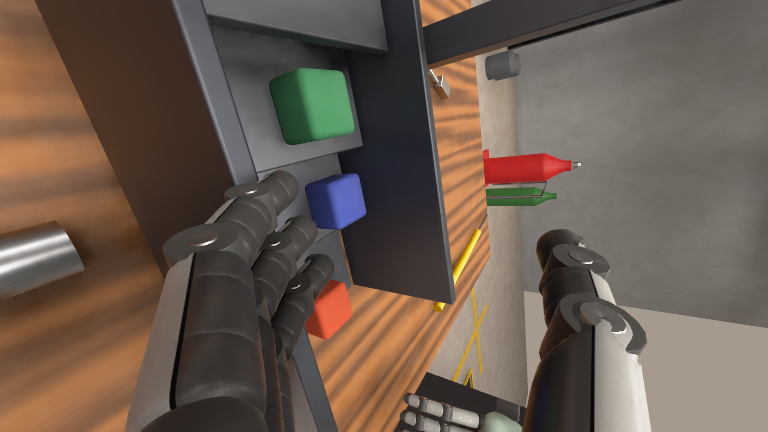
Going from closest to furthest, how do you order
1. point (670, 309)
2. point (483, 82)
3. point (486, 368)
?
point (483, 82)
point (486, 368)
point (670, 309)

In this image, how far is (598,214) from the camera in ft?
19.466

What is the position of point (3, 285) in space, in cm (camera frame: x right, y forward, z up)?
(-20.3, 15.1, -3.7)

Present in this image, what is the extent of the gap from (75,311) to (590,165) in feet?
23.396

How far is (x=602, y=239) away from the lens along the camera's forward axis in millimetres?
6049

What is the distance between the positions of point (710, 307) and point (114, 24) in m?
8.551

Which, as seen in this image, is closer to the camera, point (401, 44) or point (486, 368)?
point (401, 44)

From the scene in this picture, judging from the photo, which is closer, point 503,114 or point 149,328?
point 149,328

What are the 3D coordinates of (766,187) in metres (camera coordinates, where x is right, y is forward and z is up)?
(6.166, 4.572, 0.459)

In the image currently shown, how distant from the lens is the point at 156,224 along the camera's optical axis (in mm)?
185

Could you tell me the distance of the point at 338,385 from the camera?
16.41 inches

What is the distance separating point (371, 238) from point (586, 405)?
0.304 m

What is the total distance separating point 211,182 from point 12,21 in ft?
0.616

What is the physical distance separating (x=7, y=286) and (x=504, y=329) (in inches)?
247.70

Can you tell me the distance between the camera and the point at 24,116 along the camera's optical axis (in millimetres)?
177

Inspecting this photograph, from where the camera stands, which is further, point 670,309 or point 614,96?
point 670,309

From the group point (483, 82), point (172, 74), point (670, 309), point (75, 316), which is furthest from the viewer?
point (670, 309)

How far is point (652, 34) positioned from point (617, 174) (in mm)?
2348

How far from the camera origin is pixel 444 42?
0.255 m

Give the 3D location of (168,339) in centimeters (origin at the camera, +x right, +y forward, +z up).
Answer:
(-3.6, 4.7, -2.1)

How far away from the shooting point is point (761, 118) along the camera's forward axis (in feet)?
14.310

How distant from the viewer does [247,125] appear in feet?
0.665

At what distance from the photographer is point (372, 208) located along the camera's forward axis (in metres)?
0.339
